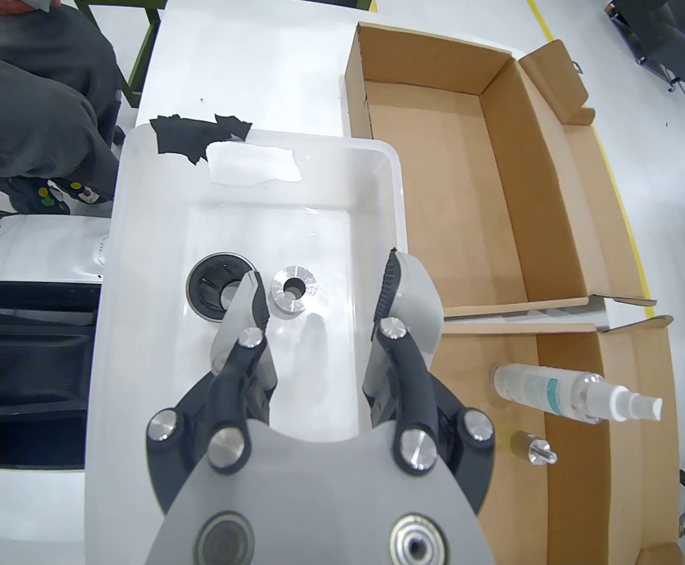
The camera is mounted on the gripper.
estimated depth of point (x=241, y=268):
19.2 cm
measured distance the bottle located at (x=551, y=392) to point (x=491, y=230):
18.8 cm
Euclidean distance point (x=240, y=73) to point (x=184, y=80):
6.6 cm
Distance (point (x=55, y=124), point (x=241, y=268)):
47.9 cm
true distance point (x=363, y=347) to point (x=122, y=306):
19.7 cm
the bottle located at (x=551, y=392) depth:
20.2 cm
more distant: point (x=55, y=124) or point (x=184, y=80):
point (x=55, y=124)
